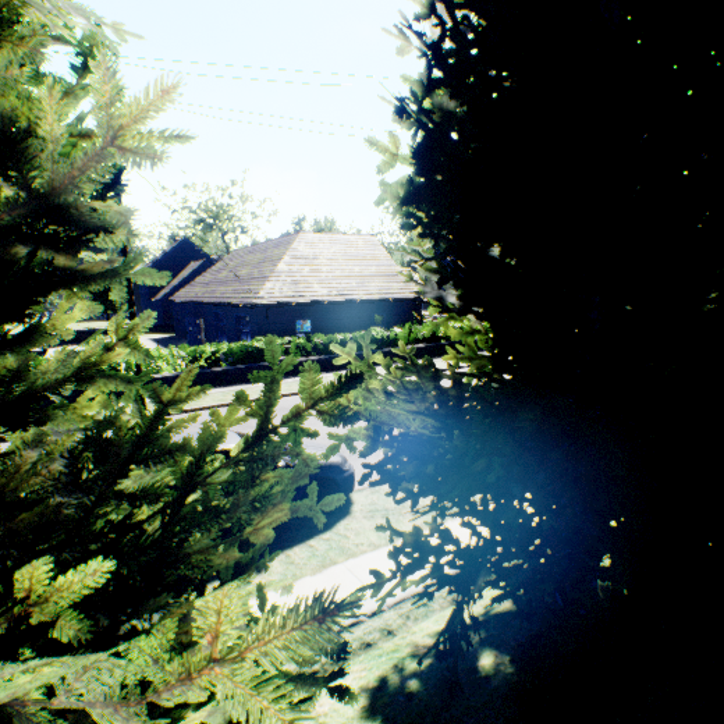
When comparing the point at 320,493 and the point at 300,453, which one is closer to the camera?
the point at 300,453

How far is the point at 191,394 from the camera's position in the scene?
1.90 metres

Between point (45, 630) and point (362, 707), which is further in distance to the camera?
point (362, 707)

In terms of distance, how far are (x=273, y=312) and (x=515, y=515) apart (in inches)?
852

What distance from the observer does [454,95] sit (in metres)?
3.99

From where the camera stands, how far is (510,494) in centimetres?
326

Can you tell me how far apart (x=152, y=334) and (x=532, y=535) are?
4698 cm

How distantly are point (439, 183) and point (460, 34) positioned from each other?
43.3 inches

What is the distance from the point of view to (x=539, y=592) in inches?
145

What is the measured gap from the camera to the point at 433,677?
4.28 meters

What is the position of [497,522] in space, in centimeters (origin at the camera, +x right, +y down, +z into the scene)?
(141, 166, 455)

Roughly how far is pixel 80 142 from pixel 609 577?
3461 mm

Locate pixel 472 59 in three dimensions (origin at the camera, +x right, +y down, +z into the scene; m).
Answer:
(0.96, -2.61, 3.84)

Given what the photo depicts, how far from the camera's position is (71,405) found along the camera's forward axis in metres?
2.57

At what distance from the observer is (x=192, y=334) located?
3457 cm

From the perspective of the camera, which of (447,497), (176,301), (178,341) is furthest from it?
(176,301)

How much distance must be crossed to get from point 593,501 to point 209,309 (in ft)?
103

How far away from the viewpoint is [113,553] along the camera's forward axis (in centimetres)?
154

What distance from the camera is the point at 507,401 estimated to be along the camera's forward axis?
3.05m

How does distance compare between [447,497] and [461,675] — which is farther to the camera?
[461,675]

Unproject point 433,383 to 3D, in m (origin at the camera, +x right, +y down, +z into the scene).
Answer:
(0.77, 0.23, 4.75)

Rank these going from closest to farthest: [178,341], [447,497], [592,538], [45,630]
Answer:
1. [45,630]
2. [447,497]
3. [592,538]
4. [178,341]

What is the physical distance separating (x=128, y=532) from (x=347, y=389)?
942mm
